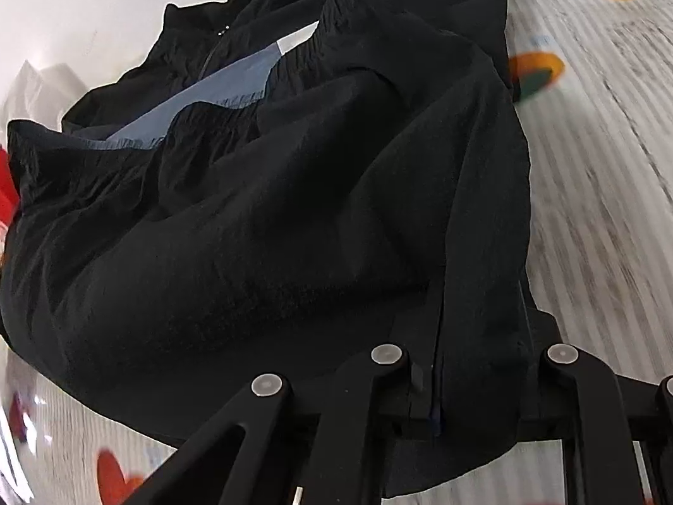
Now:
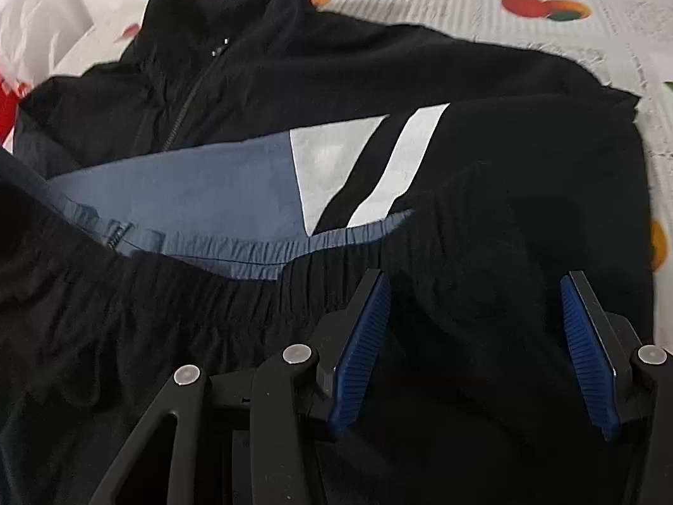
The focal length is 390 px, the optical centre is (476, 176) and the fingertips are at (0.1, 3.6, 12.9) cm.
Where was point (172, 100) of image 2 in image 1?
[193, 68]
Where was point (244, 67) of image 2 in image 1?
[243, 28]
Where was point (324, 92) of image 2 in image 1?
[297, 21]
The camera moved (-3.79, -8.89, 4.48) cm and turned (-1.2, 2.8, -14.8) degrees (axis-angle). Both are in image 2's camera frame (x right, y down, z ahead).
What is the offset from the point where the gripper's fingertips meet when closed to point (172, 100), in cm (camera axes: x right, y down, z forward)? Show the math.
Same point in image 1: (193, 68)
Lens distortion: too large to triangulate
Depth by eye ~ 22.2 cm
Right of the camera ~ -22.8 cm
Down from the camera ~ -5.7 cm
Offset = (right, down, depth) - fingertips = (-22.8, -5.7, 22.2) - (0.1, 3.6, 12.9) = (-22.9, -9.3, 9.3) cm
Between the fingers? no
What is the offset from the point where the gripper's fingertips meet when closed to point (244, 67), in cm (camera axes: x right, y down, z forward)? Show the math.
Same point in image 1: (243, 28)
Lens distortion: too large to triangulate
Depth by eye ~ 21.5 cm
Right of the camera ~ -15.2 cm
Down from the camera ~ -7.1 cm
Offset = (right, down, depth) - fingertips = (-15.2, -7.1, 21.5) - (0.1, 3.6, 12.9) = (-15.3, -10.7, 8.6) cm
Between the fingers? no
